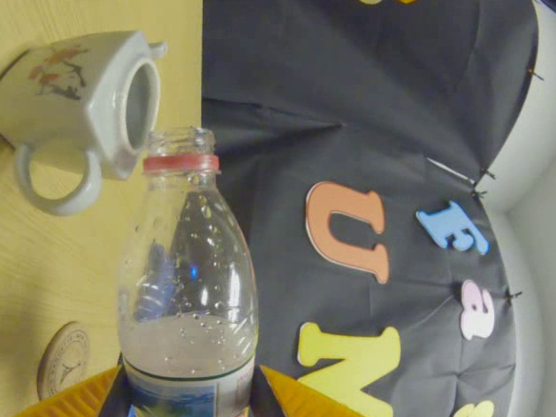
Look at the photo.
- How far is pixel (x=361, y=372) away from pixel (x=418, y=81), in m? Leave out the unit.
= 1.131
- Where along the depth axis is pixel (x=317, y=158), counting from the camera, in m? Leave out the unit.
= 0.996
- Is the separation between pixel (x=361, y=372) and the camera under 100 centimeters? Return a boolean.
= true
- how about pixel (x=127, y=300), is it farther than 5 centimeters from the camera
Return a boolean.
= true
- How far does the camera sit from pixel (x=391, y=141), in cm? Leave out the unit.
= 123.5
